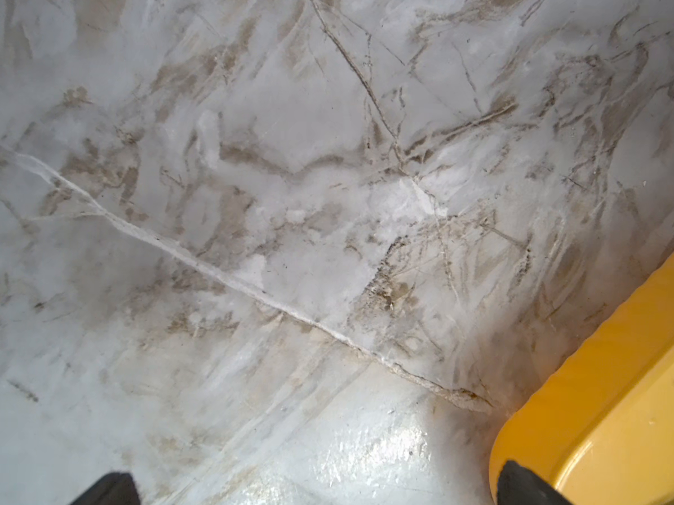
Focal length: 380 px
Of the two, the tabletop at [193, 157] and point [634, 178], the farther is point [634, 178].
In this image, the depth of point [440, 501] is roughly 8.8 in.
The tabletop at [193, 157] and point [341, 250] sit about 3.8 in from each other.
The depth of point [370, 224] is 8.8 in.
